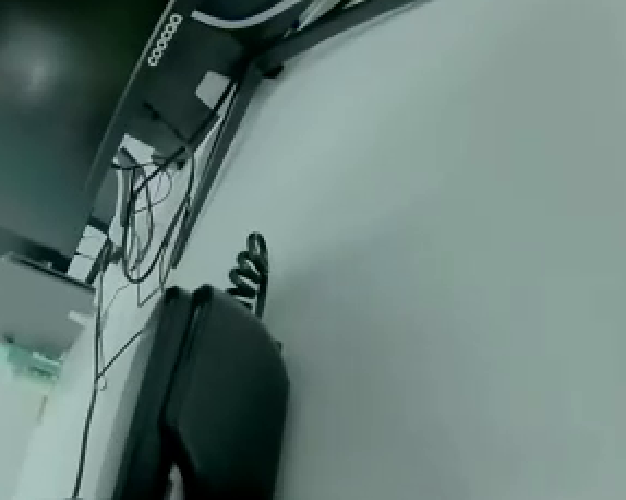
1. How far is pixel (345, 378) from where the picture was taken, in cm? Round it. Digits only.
13
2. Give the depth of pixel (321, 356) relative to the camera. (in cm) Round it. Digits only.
14
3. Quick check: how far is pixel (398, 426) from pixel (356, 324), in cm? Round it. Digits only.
5
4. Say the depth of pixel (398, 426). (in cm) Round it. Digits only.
11
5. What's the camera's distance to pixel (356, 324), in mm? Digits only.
142
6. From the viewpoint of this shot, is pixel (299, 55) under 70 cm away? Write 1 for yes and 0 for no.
1
